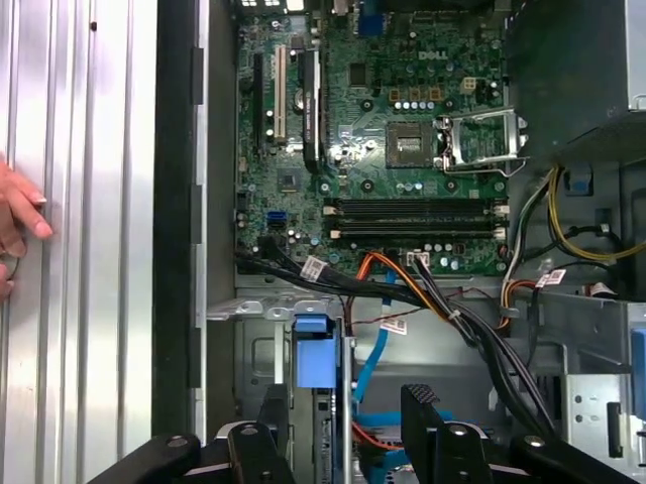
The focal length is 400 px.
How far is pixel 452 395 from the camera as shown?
0.373 metres

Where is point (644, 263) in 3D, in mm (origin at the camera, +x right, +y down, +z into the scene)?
(274, 13, 335)

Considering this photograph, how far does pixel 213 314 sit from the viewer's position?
0.229m

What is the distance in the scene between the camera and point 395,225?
35.5 cm

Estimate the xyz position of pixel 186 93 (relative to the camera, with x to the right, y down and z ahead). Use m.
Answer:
(-0.073, -0.083, 0.214)

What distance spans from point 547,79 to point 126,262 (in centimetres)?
40.3

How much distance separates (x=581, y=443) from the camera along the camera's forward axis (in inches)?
8.24

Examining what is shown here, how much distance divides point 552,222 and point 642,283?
9.5 centimetres

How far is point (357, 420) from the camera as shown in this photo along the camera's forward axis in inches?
10.91

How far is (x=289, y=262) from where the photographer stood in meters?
0.305

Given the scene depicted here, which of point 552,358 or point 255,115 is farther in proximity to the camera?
point 255,115

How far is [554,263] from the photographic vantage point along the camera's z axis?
0.360 metres

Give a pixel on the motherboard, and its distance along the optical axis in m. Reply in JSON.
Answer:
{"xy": [404, 152], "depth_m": 0.366}

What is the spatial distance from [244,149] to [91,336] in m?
0.236

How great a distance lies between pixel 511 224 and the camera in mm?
363

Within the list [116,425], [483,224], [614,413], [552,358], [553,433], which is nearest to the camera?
[614,413]

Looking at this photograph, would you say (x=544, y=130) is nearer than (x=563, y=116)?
No

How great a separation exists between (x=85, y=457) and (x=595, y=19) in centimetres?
54.7
